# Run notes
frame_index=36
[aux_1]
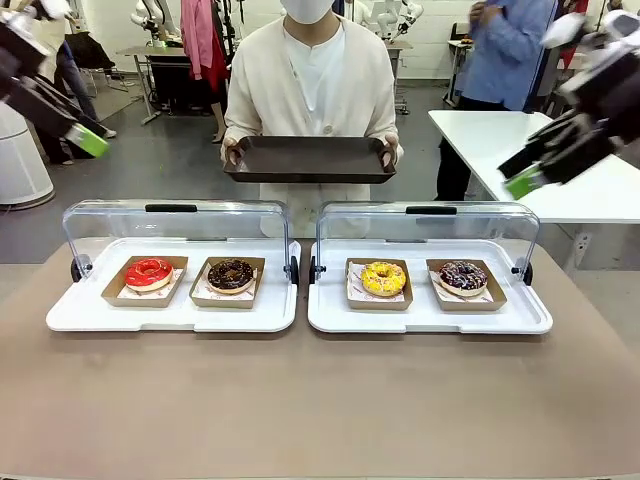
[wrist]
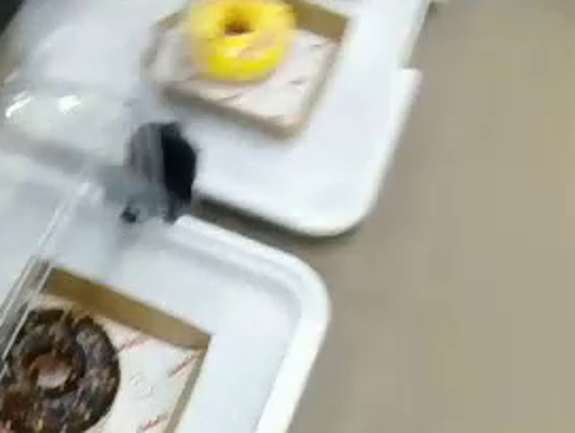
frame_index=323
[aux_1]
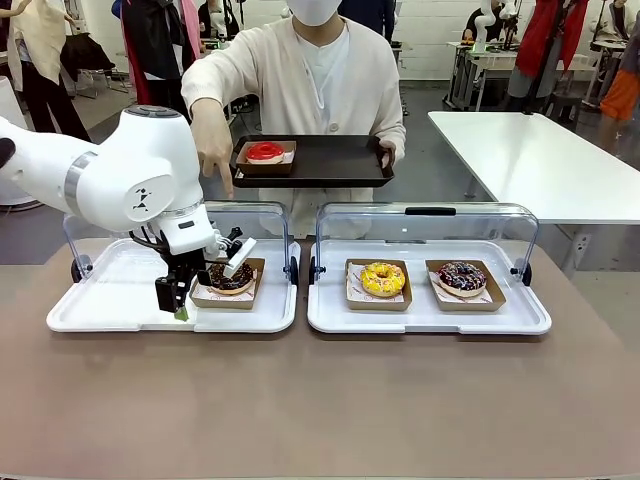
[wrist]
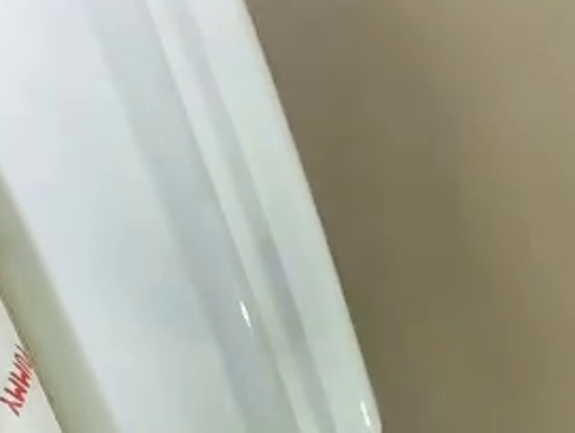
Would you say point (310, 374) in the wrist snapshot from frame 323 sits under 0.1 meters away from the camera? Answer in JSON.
{"answer": false}

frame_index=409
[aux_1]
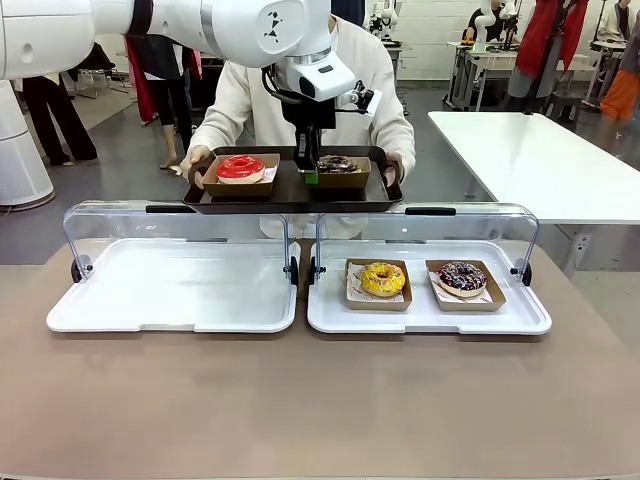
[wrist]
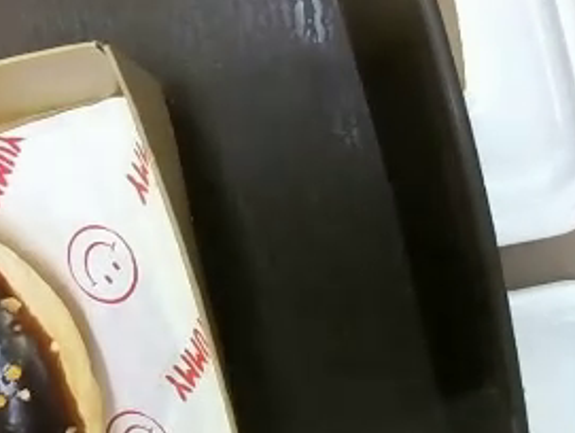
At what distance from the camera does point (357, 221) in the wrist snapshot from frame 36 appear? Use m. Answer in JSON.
{"answer_m": 0.565}

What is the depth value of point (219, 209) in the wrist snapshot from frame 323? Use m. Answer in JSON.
{"answer_m": 0.166}

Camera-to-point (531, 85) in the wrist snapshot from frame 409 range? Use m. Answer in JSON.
{"answer_m": 0.354}

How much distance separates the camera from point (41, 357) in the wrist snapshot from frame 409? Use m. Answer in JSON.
{"answer_m": 0.142}

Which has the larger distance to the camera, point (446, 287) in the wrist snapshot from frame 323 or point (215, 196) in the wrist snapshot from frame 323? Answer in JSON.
{"answer": "point (446, 287) in the wrist snapshot from frame 323"}

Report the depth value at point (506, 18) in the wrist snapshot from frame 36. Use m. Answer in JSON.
{"answer_m": 0.730}

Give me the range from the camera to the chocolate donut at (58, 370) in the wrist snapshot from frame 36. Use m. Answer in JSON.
{"answer_m": 0.483}

